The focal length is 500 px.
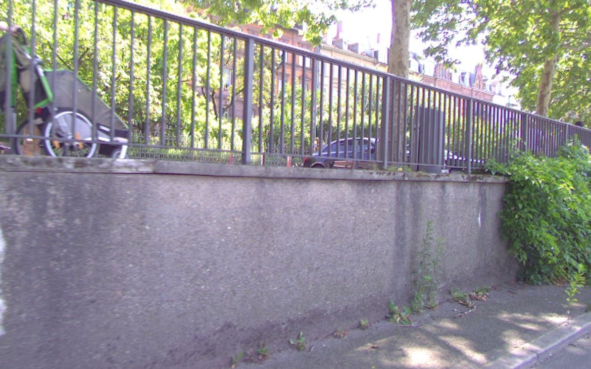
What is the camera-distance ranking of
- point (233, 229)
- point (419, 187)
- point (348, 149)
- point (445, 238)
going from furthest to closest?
point (445, 238) > point (419, 187) > point (348, 149) > point (233, 229)

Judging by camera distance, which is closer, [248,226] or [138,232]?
[138,232]

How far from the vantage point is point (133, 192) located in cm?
305

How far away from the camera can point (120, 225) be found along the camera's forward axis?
297 cm

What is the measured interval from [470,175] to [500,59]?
80.7ft

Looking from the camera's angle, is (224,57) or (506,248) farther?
(506,248)

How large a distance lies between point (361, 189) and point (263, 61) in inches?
61.2

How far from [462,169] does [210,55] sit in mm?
4859

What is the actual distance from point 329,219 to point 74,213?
235 centimetres

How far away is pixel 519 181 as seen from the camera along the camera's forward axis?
24.3 ft

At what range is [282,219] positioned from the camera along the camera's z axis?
161 inches

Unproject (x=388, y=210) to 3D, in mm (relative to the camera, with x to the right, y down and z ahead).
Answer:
(907, 249, 5238)

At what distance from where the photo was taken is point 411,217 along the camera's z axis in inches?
218

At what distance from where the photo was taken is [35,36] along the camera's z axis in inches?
107

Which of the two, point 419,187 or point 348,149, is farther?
point 419,187

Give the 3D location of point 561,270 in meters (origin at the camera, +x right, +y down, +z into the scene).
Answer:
(3.85, 1.22, 8.08)

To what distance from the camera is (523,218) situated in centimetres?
721

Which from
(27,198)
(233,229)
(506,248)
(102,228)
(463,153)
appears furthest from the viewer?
(506,248)

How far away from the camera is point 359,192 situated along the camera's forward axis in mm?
4850

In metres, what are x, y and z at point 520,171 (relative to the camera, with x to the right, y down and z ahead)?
(2.97, -0.17, 7.30)

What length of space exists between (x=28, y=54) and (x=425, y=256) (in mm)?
4368

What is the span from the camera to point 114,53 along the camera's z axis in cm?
310

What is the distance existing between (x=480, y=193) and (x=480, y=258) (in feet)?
2.58
